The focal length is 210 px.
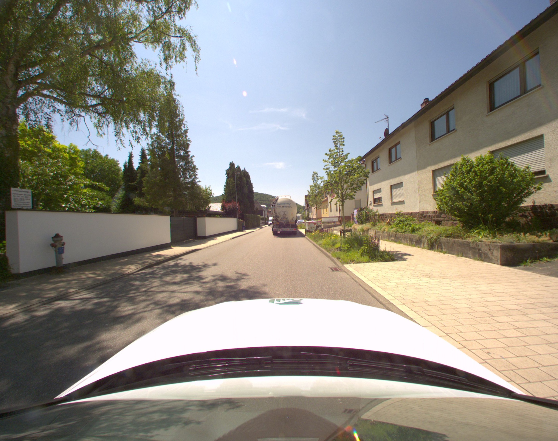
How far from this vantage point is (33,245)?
222 inches

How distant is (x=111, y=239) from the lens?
27.0 ft

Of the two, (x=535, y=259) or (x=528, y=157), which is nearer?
(x=535, y=259)

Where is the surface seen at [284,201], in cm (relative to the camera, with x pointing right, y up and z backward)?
(20, 163, -1937)

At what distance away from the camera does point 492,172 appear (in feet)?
22.0

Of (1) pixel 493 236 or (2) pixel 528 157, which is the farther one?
(2) pixel 528 157

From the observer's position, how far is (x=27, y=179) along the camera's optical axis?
690cm

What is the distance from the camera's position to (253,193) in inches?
1903

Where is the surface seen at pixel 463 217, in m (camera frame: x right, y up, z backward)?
(6.15, 0.07, -7.13)

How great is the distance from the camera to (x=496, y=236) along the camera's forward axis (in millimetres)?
6067

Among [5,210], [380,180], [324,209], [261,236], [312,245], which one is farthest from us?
[324,209]

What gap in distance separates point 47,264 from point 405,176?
17910 millimetres

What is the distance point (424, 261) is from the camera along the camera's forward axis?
6.47m

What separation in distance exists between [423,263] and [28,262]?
11.0m

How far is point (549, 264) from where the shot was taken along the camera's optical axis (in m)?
4.96

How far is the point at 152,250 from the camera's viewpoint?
35.1ft

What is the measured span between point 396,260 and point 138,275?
809 centimetres

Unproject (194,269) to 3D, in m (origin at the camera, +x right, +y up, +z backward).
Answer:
(-2.88, -1.63, -6.82)

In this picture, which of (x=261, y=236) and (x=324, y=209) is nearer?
(x=261, y=236)

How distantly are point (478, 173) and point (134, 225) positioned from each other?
13.4 meters

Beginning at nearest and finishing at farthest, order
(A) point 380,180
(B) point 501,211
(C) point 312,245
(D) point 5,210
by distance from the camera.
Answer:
1. (D) point 5,210
2. (B) point 501,211
3. (C) point 312,245
4. (A) point 380,180

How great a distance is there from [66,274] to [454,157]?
626 inches

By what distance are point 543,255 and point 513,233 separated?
30.1 inches
